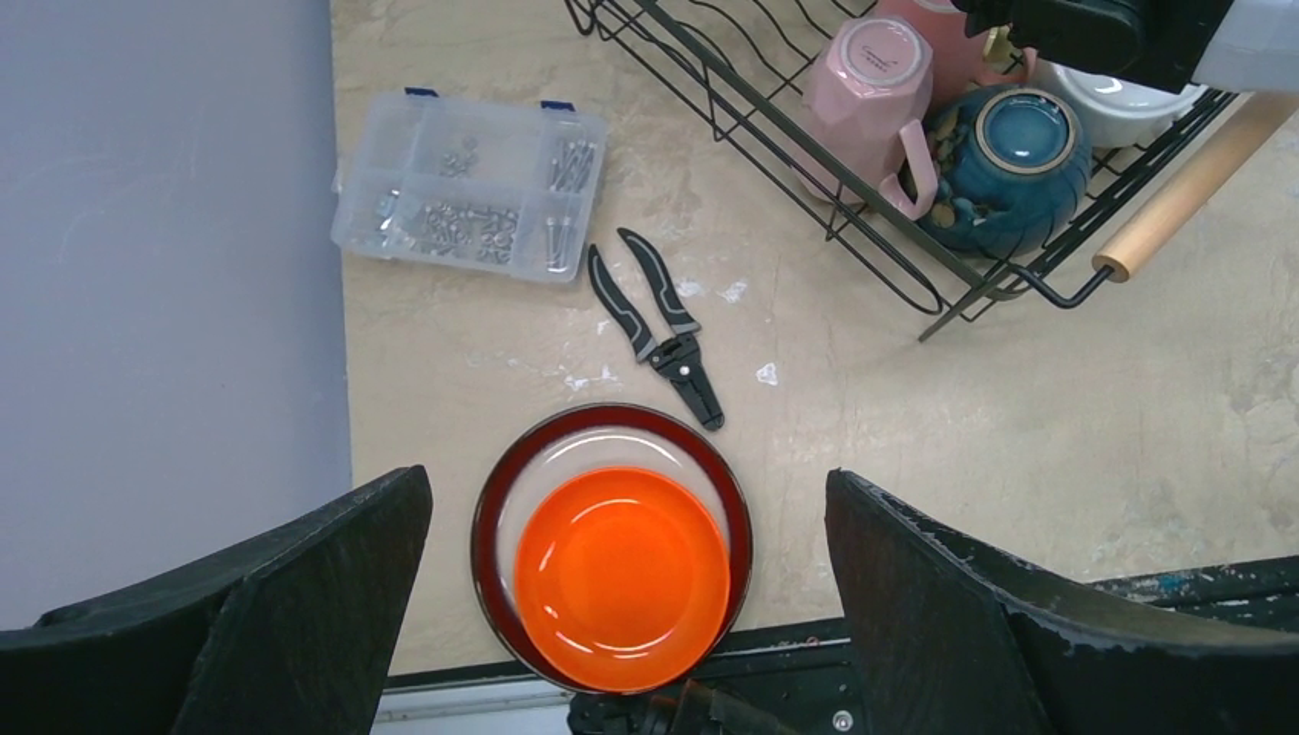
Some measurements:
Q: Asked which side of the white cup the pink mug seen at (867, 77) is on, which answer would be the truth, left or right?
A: left
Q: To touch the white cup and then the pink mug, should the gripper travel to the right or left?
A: left
